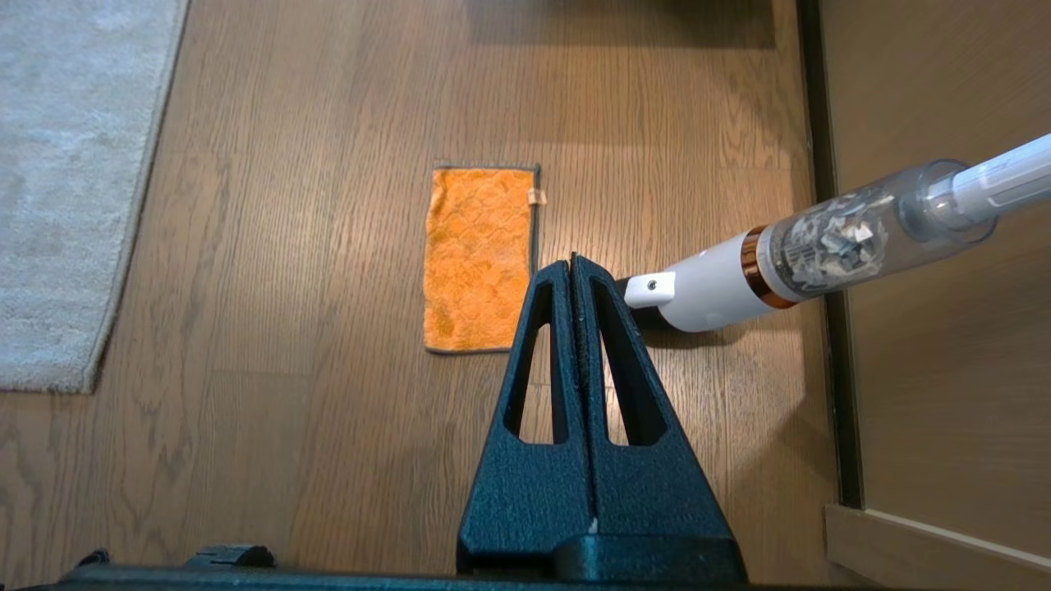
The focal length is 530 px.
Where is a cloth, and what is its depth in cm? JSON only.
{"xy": [479, 258], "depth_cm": 67.2}
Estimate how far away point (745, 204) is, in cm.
68.4
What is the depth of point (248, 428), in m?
0.638
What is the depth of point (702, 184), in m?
0.692
